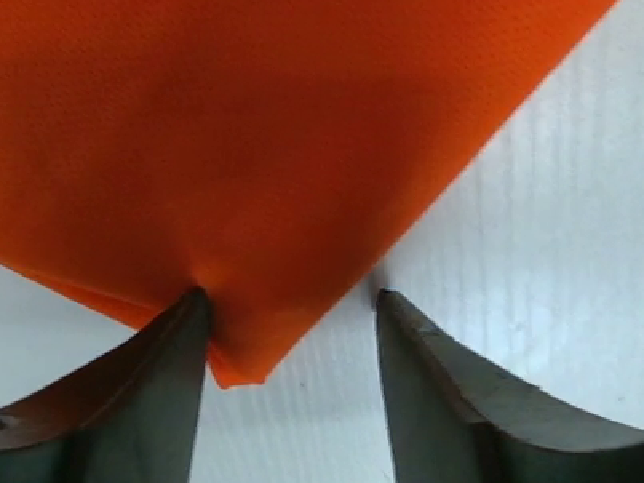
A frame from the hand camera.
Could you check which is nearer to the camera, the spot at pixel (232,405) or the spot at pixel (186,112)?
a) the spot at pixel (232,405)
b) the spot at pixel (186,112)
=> b
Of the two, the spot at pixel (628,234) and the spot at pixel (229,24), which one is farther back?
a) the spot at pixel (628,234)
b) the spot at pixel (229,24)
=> a
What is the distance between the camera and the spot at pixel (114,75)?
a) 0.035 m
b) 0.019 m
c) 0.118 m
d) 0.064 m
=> c
